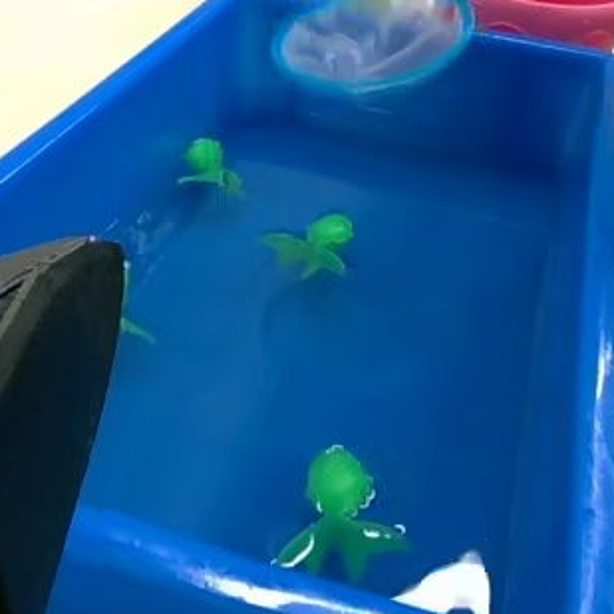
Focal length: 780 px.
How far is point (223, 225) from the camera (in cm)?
31.1
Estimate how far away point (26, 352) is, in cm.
6.5
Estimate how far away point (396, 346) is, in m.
0.261
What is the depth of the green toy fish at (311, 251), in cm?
29.8
